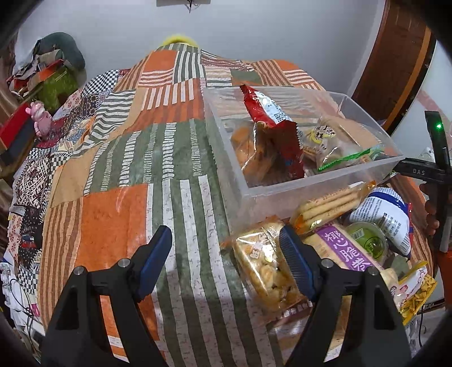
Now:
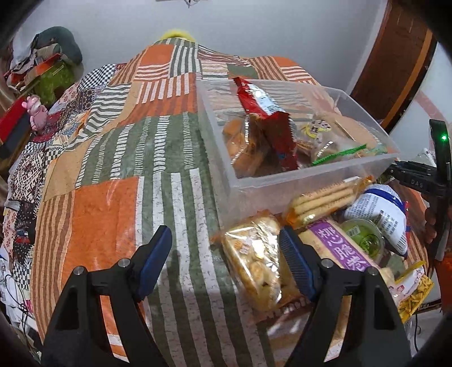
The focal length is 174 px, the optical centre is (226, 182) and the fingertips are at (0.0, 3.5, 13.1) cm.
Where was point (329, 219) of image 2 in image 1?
[334, 223]
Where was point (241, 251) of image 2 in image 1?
[251, 255]
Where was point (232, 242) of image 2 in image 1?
[243, 247]
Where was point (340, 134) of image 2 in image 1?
[344, 139]
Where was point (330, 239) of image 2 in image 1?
[336, 242]
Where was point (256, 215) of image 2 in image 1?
[265, 221]
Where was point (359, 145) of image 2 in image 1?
[363, 150]
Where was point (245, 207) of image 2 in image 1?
[254, 213]
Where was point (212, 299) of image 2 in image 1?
[223, 302]
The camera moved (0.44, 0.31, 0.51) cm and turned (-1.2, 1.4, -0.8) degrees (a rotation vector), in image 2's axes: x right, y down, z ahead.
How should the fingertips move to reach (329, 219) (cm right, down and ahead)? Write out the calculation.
Match in image 1: (334, 223)
Lens distortion: too large to triangulate
Depth by eye ≈ 13.4 cm
Right of the camera ≈ 9.2 cm
Down from the camera ≈ 3.3 cm
From the fingertips = (right, down, depth) − fingertips = (9.2, 3.3, 13.4) − (0.0, 3.5, 13.1) = (9.2, -0.2, 0.3) cm
Between the fingers? no
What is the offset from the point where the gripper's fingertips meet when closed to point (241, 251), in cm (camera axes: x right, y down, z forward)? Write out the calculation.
Match in image 1: (251, 255)
Lens distortion: small
Corrected for the turn = (251, 255) rotated by (1.2, -1.4, 0.8) degrees = (245, 251)
Parallax in x = 245 − 241 = 4 px, too small to triangulate
Depth by eye ≈ 11.7 cm
Right of the camera ≈ 1.0 cm
Down from the camera ≈ 4.9 cm
From the fingertips = (right, down, depth) − fingertips = (1.0, 4.9, 11.7) − (0.0, 3.5, 13.1) = (1.0, 1.4, -1.4) cm
Between the fingers? yes
